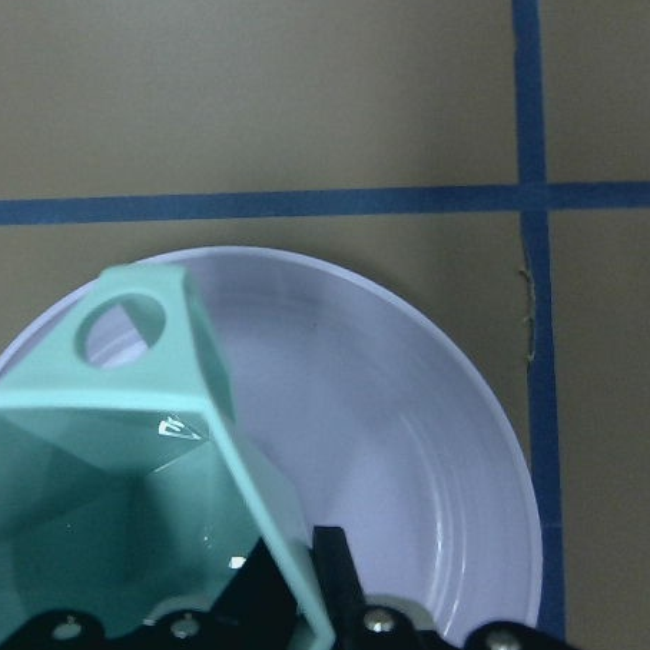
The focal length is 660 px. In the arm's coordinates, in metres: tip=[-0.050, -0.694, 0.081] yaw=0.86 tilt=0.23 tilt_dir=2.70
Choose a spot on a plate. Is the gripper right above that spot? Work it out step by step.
Plate: pixel (391, 438)
Where the gripper would land: (293, 568)
Error right in the picture: about 0.035 m
Error up in the picture: about 0.026 m
Picture right, in the arm's axes = (cos(yaw), sin(yaw)) = (cos(0.86), sin(0.86)) = (0.652, 0.758)
Picture up, in the arm's axes = (-sin(yaw), cos(yaw)) = (-0.758, 0.652)
Move = error right * picture right + error up * picture up = 0.035 * (0.652, 0.758) + 0.026 * (-0.758, 0.652) = (0.003, 0.043) m
New position = tip + move = (-0.050, -0.694) + (0.003, 0.043) = (-0.047, -0.651) m
Distance to move = sqrt(0.003^2 + 0.043^2) = 0.043 m
Lined up (within 0.02 m)? 0.043 >= 0.02, so no
